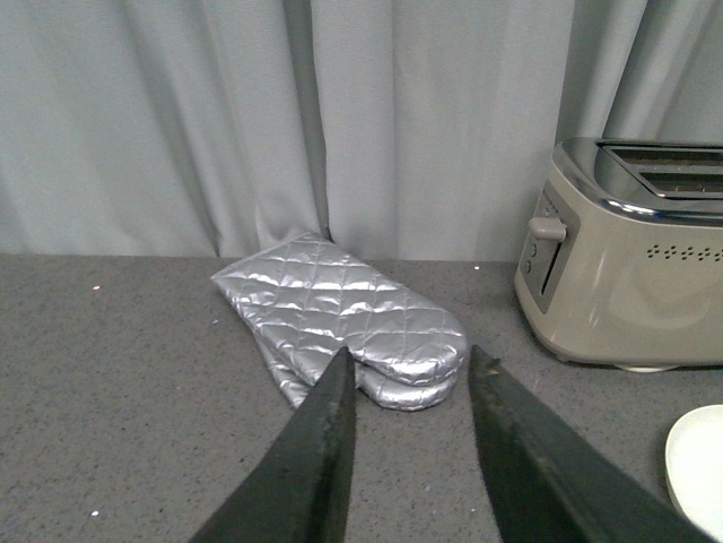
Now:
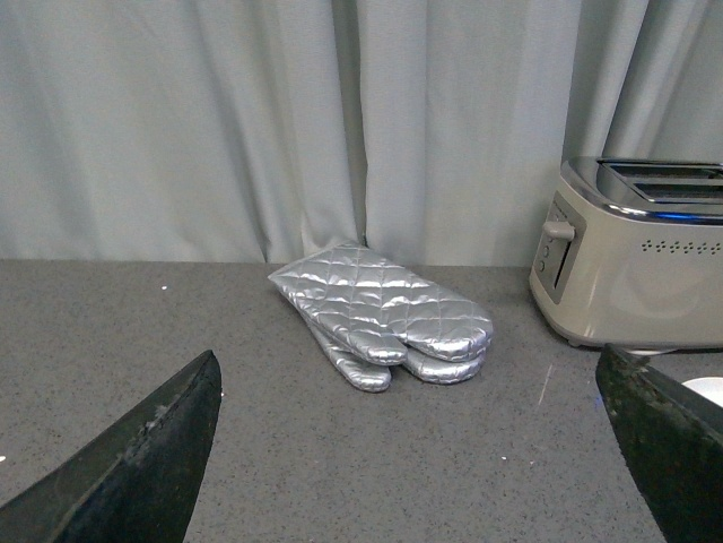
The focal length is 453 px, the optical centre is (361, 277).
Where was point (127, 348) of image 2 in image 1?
[38, 365]
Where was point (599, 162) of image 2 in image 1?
[599, 144]
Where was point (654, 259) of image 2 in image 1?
[662, 266]
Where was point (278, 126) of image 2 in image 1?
[221, 99]
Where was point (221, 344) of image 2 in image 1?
[151, 359]
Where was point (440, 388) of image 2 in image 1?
[401, 416]
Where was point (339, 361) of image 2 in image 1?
[284, 383]
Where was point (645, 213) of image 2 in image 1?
[652, 212]
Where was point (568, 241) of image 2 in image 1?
[559, 242]
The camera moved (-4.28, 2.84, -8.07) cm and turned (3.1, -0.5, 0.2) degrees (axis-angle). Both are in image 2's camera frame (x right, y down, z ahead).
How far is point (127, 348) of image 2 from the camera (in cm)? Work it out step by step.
Same point in image 1: (38, 365)
Lens distortion: small
Without the rotation = (38, 365) rotated by (-3.1, 0.5, -0.2) degrees = (40, 391)
Disparity in x = 40 - 127 = -87 px
Pixels from centre = 40 - 361 = -321 px
Depth = (focal length · move right - pixels from centre · move ahead) / disparity = (453 · (-4.28) - (-321) · (-8.07)) / (-87) = (-1938.84 - 2590.47) / (-87) = -4529.31 / (-87) = 52.1 cm
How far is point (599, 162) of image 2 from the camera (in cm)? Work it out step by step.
Same point in image 1: (599, 144)
Lens distortion: small
Without the rotation = (599, 144) rotated by (-3.1, 0.5, -0.2) degrees = (600, 169)
Disparity in y = 169 - 162 = 7 px, too small to triangulate
Estimated depth ≈ 56.3 cm
